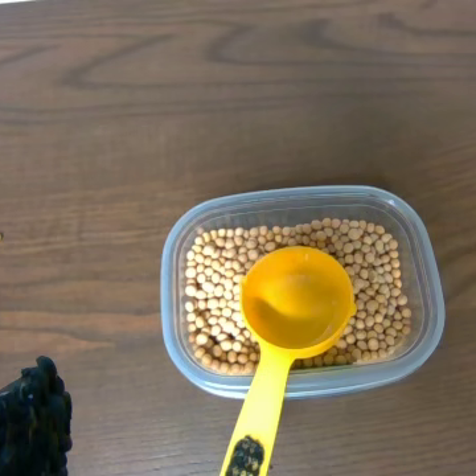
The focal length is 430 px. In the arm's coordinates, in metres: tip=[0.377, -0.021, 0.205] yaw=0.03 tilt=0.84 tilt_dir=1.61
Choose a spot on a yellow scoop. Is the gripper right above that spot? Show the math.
Yellow scoop: at (299, 310)
Where the gripper would land: (266, 409)
Error right in the picture ≈ 0.019 m
Error up in the picture ≈ 0.054 m
Picture right, in the arm's axes = (cos(yaw), sin(yaw)) = (cos(0.03), sin(0.03)) = (1.000, 0.030)
Picture up, in the arm's axes = (-sin(yaw), cos(yaw)) = (-0.030, 1.000)
Move = error right × picture right + error up × picture up = 0.019 × (1.000, 0.030) + 0.054 × (-0.030, 1.000) = (0.017, 0.055) m
Goal = tip + move = (0.377, -0.021) + (0.017, 0.055) = (0.394, 0.034) m
Length of the move = √(0.017² + 0.055²) = 0.058 m
Lined up (within 0.02 m)? 0.058 ≥ 0.02, so no
